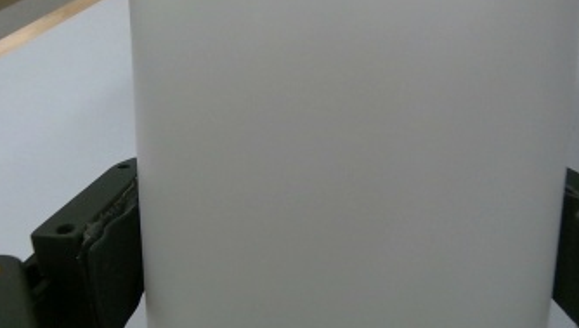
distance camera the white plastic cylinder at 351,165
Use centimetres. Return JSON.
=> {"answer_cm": 5.6}
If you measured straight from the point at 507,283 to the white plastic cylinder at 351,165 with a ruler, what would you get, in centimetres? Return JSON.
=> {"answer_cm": 3.3}
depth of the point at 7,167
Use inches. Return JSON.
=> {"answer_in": 9.2}
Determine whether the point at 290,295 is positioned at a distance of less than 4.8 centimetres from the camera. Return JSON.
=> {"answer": false}
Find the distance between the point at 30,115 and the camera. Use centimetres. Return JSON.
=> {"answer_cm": 26.6}
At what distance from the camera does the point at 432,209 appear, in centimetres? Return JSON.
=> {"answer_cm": 5.8}
